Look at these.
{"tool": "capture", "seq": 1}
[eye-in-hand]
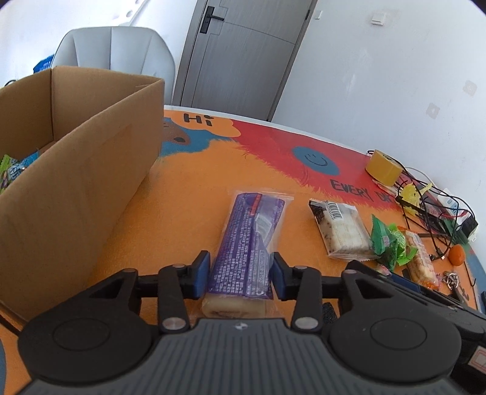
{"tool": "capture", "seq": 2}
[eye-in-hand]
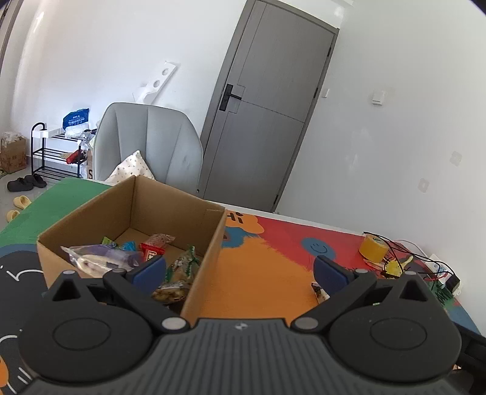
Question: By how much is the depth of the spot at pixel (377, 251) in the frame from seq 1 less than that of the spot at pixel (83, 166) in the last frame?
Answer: 136.2 centimeters

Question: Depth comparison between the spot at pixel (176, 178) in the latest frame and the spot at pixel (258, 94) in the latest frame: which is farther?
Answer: the spot at pixel (258, 94) in the latest frame

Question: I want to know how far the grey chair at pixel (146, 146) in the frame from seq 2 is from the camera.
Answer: about 83.8 centimeters

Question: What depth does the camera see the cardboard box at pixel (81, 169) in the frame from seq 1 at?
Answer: about 8.8 centimeters

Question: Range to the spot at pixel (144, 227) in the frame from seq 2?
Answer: about 34.3 centimeters

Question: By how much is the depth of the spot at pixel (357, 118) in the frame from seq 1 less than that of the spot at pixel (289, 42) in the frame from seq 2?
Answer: 58.1 centimeters

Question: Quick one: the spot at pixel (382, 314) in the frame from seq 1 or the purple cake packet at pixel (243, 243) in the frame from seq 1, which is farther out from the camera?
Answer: the purple cake packet at pixel (243, 243) in the frame from seq 1

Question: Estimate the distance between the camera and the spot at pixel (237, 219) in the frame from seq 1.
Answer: about 16.2 centimeters

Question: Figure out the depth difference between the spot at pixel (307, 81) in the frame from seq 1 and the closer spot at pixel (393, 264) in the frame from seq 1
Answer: about 117.4 centimeters

